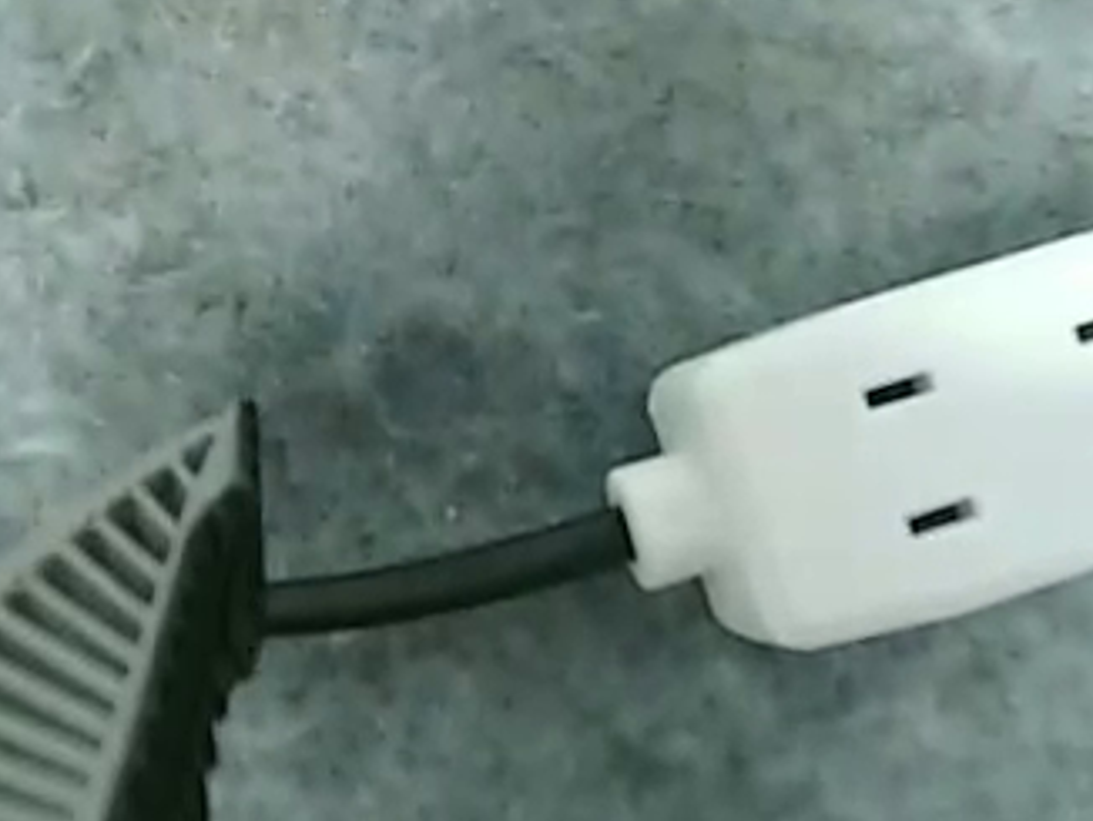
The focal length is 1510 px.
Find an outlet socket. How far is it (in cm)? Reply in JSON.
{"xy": [927, 437], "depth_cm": 13.9}
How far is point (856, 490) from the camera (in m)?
0.138
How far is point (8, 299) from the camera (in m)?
0.152
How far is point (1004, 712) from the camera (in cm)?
15.6
